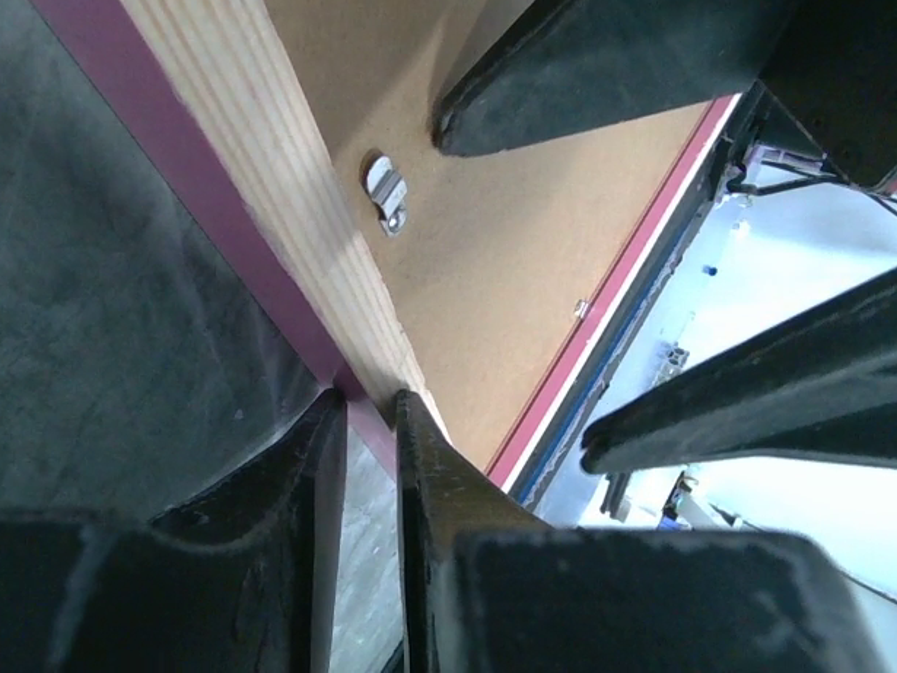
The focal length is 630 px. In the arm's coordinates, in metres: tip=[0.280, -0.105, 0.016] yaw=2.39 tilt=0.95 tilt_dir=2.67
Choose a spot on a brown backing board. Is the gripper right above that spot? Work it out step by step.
Brown backing board: pixel (508, 245)
Spot straight below the gripper: (333, 380)
Offset right in the image ≈ 0.085 m
Offset up in the image ≈ -0.001 m
Image right, in the arm's axes = (cos(yaw), sin(yaw)) = (cos(2.39), sin(2.39)) = (-0.731, 0.683)
Image up, in the arm's axes = (-sin(yaw), cos(yaw)) = (-0.683, -0.731)
Move = offset right * image right + offset up * image up = 0.085 * (-0.731, 0.683) + (-0.001) * (-0.683, -0.731) = (-0.061, 0.059) m
Target = tip + move = (0.280, -0.105) + (-0.061, 0.059) = (0.219, -0.046) m
Distance to move = sqrt((-0.061)^2 + 0.059^2) = 0.085 m
Lined up (within 0.02 m)? 0.085 >= 0.02, so no
